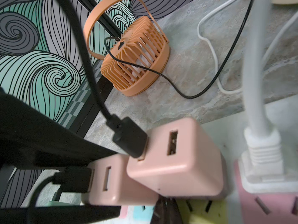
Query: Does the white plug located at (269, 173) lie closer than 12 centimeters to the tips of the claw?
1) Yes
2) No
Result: 1)
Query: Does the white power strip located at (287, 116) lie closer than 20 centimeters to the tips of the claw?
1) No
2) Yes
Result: 2)
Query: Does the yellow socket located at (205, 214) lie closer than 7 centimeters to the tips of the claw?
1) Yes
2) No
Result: 1)
